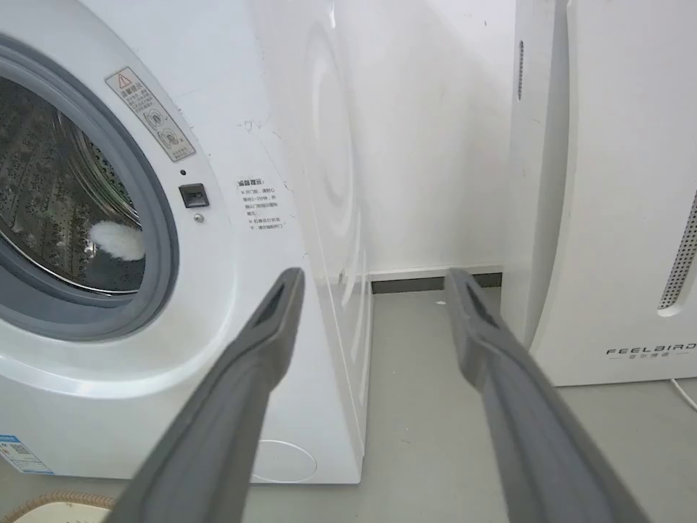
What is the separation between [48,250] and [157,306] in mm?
272

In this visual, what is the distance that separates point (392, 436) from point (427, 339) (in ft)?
0.842

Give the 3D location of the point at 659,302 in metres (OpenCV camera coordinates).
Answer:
(0.466, 0.062, 0.501)

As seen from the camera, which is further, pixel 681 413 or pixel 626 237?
pixel 681 413

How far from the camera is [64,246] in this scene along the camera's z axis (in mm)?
553

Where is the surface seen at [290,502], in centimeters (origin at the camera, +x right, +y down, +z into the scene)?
(-9.0, 37.2, 55.3)

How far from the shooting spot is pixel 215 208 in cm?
34.2

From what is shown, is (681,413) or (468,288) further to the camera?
(681,413)

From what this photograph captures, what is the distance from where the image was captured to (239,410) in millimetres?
71

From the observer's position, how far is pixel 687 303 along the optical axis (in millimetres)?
497

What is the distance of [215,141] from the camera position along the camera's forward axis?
29.1cm

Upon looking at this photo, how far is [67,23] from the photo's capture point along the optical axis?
27.5 cm

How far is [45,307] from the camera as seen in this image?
477 mm

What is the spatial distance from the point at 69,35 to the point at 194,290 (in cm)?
24.5

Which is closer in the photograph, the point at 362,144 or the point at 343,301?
the point at 343,301

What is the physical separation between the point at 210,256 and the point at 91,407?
0.319 m

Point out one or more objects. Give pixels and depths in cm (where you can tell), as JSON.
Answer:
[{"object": "drum", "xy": [21, 165]}, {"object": "white FEELBIRD appliance", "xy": [667, 182], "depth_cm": 40.5}]

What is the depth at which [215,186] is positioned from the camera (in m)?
0.330
